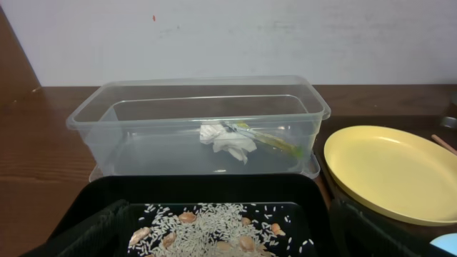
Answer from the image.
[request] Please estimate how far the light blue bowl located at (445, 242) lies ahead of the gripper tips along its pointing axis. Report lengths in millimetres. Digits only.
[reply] 61
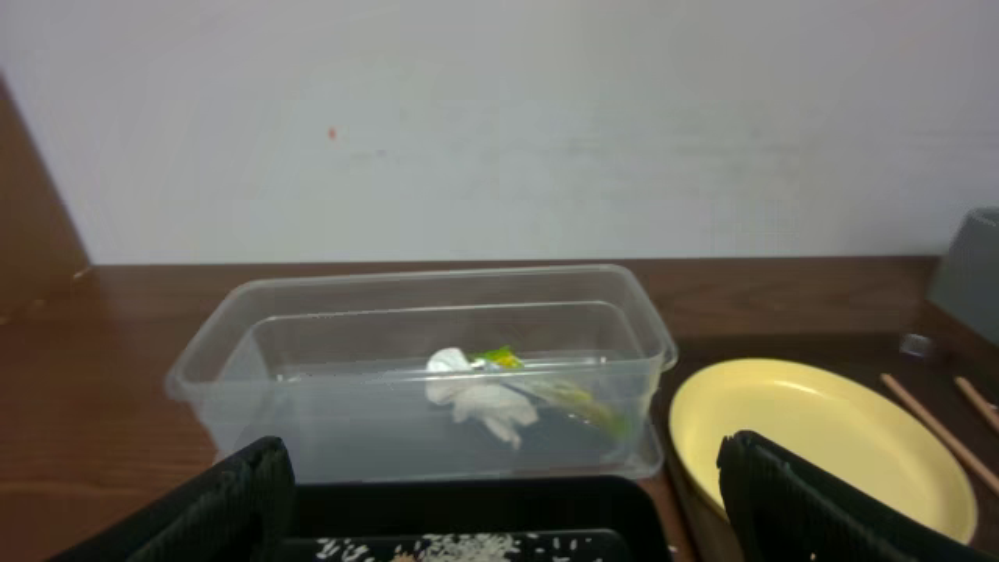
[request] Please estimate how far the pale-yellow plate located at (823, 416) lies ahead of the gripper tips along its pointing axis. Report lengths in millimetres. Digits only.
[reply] 240
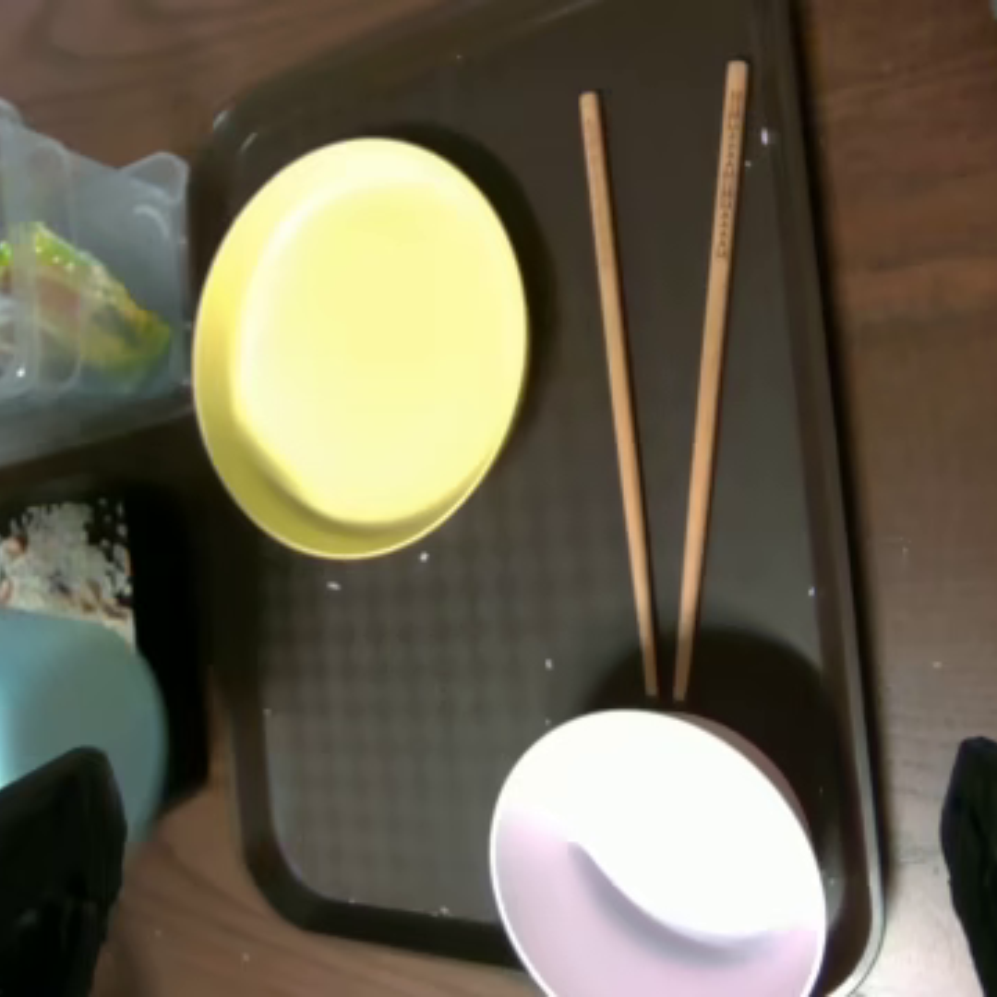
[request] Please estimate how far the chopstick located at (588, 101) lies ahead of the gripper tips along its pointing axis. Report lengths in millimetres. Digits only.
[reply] 318
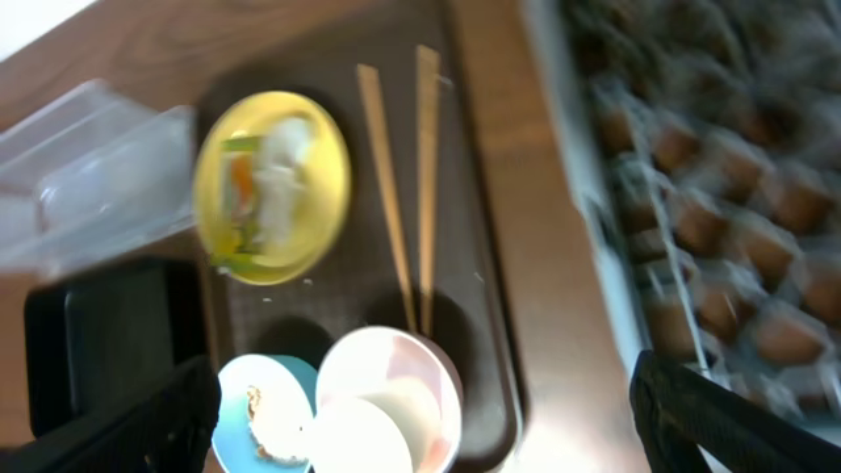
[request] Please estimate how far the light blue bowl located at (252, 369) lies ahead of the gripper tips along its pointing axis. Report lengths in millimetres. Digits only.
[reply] 236
